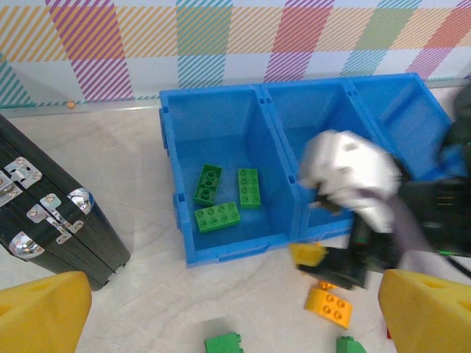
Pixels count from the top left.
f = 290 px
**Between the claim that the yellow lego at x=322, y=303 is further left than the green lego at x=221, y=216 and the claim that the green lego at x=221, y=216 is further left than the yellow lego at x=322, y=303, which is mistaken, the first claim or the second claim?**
the first claim

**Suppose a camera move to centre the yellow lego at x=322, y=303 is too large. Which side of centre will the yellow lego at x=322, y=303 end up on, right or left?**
left

